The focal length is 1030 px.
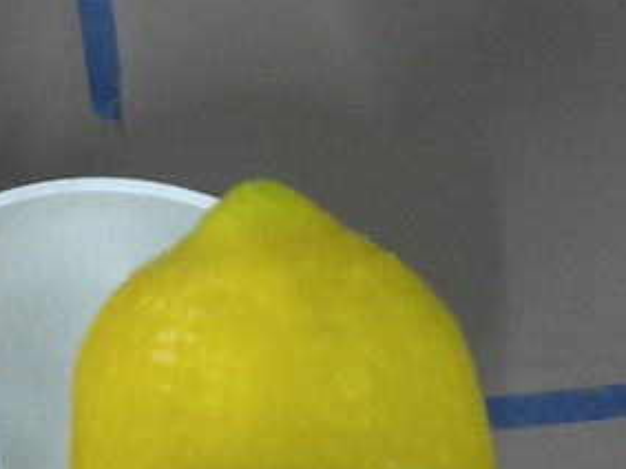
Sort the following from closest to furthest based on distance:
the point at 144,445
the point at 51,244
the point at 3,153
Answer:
the point at 144,445, the point at 51,244, the point at 3,153

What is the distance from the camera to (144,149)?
0.281m

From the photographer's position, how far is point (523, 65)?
11.05 inches

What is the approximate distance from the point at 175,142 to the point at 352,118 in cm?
4.9

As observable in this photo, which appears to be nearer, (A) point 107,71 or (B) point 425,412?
(B) point 425,412

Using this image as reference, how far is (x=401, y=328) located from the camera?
0.153 metres

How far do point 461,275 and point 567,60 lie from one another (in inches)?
2.52

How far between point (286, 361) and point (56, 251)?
134mm

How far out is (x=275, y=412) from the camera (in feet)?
0.463

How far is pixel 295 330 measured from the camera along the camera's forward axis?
146 mm

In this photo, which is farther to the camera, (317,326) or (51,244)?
(51,244)

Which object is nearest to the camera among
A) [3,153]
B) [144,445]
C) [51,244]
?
[144,445]

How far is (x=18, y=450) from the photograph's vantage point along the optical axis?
0.279 m

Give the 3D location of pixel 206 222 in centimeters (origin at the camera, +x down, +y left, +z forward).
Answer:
(-0.2, 1.7, 16.9)

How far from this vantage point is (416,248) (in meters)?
0.288

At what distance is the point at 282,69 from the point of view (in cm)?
27.8

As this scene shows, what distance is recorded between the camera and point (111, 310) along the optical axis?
0.516 ft

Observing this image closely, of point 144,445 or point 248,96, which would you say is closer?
point 144,445

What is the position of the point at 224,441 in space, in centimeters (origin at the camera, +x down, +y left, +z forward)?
(2.8, 1.2, 14.0)

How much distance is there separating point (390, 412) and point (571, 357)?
16.2cm

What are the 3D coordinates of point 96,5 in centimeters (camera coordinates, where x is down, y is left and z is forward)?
(-6.2, 5.9, 27.3)

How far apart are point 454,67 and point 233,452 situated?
166 mm

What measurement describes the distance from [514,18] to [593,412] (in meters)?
0.110
